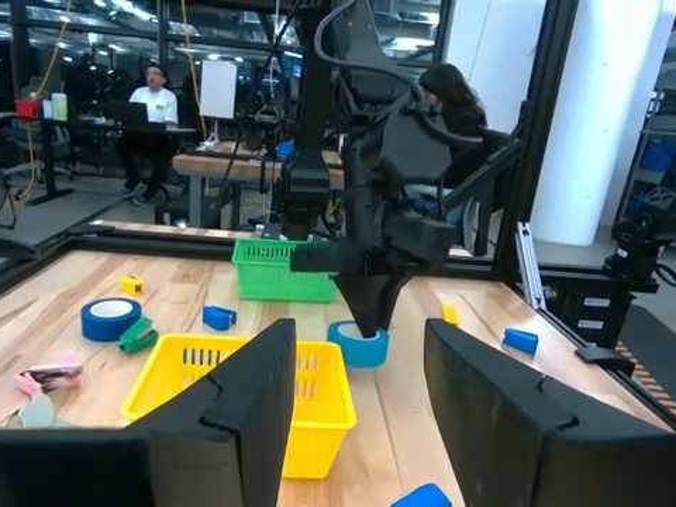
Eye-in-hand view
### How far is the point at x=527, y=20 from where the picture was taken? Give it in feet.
13.6 feet

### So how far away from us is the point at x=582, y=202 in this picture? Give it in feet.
11.4 feet

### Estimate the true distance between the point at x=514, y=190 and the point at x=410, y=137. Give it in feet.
1.4 feet

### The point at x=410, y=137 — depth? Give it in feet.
1.3 feet

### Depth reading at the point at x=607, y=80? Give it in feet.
10.7 feet

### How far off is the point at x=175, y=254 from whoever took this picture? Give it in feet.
2.5 feet

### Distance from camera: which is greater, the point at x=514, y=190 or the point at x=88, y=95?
The point at x=88, y=95

